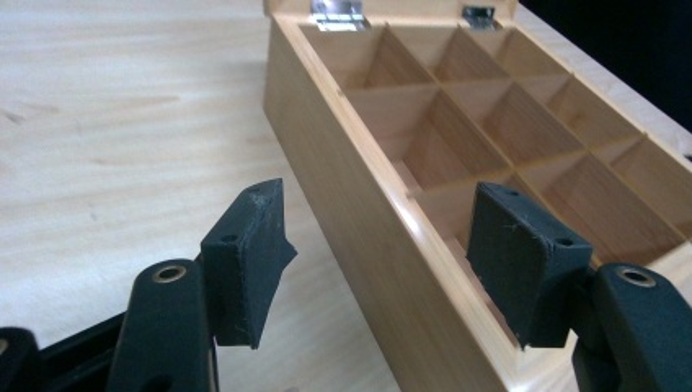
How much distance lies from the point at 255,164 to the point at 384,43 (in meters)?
0.124

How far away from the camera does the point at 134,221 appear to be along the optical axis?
0.626ft

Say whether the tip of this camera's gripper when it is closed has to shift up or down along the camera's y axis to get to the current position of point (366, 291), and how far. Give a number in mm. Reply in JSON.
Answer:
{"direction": "down", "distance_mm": 41}

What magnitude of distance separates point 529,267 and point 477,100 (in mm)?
190

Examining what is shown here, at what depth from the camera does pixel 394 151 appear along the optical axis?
0.245m

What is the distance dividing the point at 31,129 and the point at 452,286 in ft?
0.826

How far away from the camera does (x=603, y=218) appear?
21.3 cm

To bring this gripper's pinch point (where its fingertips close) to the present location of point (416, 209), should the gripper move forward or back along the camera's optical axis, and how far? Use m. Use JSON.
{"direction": "forward", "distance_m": 0.033}

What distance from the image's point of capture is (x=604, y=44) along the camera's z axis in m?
1.118

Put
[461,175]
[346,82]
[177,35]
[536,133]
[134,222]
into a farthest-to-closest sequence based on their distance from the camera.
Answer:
[177,35] > [346,82] > [536,133] > [461,175] > [134,222]

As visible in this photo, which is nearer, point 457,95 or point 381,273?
point 381,273

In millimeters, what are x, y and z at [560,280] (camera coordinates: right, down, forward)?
(44, 17, 72)

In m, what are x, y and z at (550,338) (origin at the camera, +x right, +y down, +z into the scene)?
(0.045, 0.031, 0.077)

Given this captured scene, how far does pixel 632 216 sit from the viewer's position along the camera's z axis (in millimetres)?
200

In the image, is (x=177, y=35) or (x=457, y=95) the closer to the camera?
(x=457, y=95)

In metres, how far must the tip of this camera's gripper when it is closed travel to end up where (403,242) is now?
0.035

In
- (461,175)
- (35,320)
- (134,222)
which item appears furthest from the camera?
(461,175)

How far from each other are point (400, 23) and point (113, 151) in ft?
0.681

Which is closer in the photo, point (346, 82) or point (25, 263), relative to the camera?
point (25, 263)

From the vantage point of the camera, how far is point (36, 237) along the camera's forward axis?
17.4cm

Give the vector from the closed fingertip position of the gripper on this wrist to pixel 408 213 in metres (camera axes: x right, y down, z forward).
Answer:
(0.016, -0.001, 0.031)

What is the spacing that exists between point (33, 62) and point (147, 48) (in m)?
0.074

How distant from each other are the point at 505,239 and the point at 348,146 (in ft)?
0.316

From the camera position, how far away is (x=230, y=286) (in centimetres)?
7.2

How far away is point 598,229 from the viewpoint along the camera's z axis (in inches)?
8.54

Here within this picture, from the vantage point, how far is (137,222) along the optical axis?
0.191 meters

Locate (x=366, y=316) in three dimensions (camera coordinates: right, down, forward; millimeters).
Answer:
(11, 63, 187)
